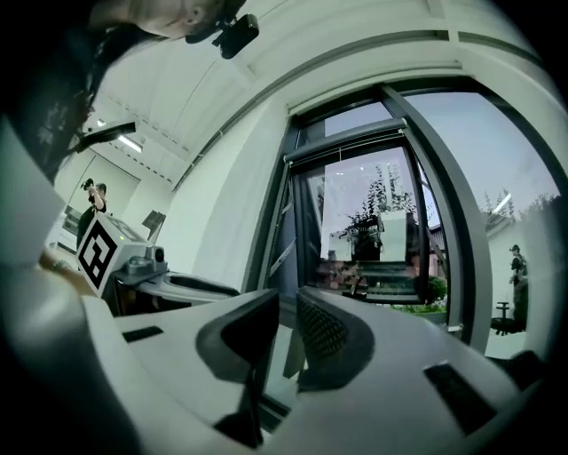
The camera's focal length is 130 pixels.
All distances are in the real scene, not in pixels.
Going straight from the point at [276, 210] to the point at [169, 155] covers 2631 millimetres.
Of the point at [211, 112] and the point at [311, 129], the more remote from the camera is the point at [211, 112].
In this image, the depth of the point at [276, 210] is roughly 730 millimetres.
From where the picture was taken, the point at [169, 155] is about 1862 millimetres away.
In the real scene, the point at [386, 165] and the point at [217, 212] are separated by 810 millimetres, point to point.
Going straight from the point at [211, 112] to the point at [290, 173] covers 1650 millimetres.
